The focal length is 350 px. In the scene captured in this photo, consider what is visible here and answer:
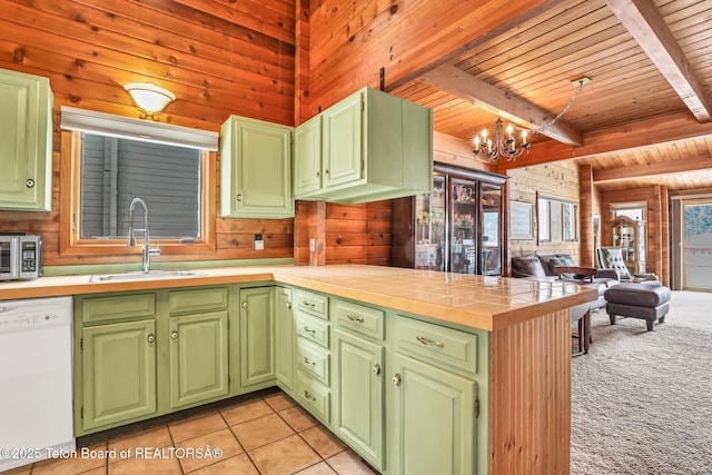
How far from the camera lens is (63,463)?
185cm

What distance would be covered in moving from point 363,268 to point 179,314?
134 cm

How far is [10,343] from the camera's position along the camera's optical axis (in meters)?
1.71

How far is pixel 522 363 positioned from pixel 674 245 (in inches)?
389

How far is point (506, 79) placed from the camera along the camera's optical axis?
11.3 ft

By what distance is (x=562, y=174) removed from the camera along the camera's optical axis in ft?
23.9

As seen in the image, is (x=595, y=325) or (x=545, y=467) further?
(x=595, y=325)

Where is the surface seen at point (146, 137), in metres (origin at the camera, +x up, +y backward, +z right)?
(0.75, -2.61, -1.57)

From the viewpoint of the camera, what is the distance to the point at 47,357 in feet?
5.90

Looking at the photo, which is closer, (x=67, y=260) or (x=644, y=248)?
(x=67, y=260)

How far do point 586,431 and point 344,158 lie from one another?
2280 mm

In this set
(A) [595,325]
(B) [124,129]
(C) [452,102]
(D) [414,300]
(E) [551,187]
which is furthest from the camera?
(E) [551,187]

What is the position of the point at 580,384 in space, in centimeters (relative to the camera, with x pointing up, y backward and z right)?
(-117, -278, 179)

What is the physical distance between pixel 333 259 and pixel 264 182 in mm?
916

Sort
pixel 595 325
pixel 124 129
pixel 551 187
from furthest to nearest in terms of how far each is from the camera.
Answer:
pixel 551 187 → pixel 595 325 → pixel 124 129

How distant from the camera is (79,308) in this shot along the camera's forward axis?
75.4 inches

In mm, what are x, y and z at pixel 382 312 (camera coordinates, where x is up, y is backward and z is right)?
(-346, -1619, 121)

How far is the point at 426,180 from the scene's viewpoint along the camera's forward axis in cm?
251

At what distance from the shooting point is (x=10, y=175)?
1.97m

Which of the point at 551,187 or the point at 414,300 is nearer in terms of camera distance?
the point at 414,300

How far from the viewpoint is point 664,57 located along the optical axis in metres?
2.61

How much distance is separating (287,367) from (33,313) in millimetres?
1416

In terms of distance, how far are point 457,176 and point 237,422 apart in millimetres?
3207
